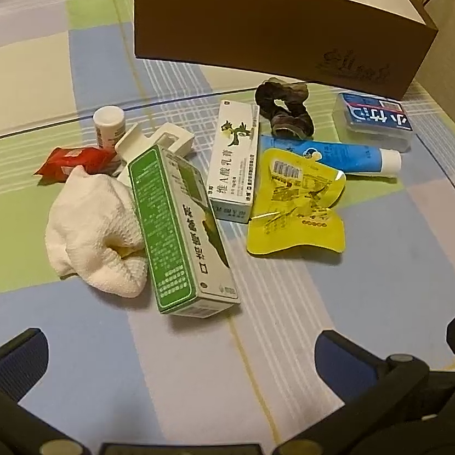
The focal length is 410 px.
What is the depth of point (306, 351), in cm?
30.9
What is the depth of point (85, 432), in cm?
26.6
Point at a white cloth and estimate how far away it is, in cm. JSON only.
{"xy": [95, 232], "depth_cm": 28.9}
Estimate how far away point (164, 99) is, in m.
0.450
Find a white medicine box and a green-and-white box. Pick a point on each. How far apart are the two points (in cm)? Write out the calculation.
White medicine box: pixel (235, 161), depth: about 37.6 cm
Green-and-white box: pixel (180, 238), depth: about 28.6 cm
Offset in the image plane: about 8.8 cm
Depth offset = 37.6 - 28.6 = 9.0 cm
Straight-line distance = sqrt(offset in the image plane^2 + depth offset^2) = sqrt(8.8^2 + 9.0^2) = 12.6 cm
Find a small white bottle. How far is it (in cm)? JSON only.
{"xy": [109, 121], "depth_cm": 36.7}
